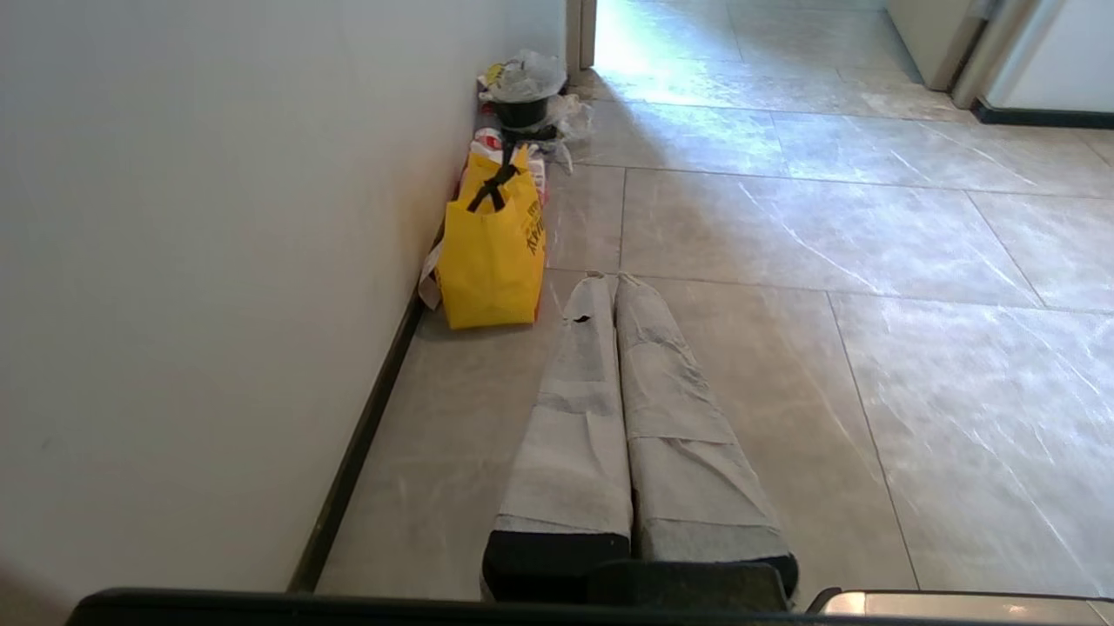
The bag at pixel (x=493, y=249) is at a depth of 87.8 centimetres.
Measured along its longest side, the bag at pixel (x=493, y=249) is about 29.7 centimetres.
